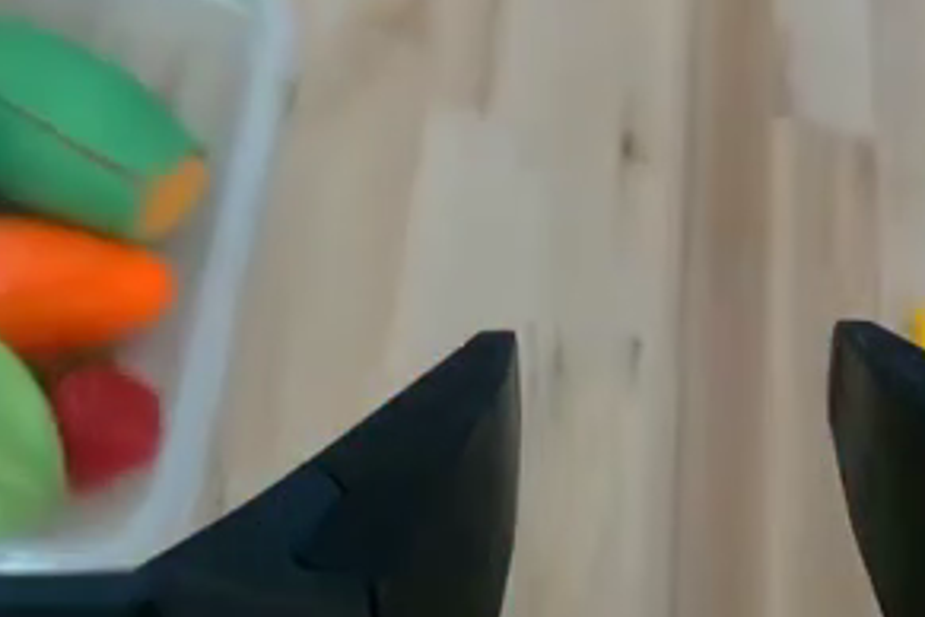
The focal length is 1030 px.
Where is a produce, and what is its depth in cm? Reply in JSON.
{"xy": [68, 138], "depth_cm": 26.8}
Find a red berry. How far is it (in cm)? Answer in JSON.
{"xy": [103, 402], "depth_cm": 25.6}
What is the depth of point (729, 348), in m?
0.35
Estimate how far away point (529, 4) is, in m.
0.39
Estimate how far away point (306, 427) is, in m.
0.30
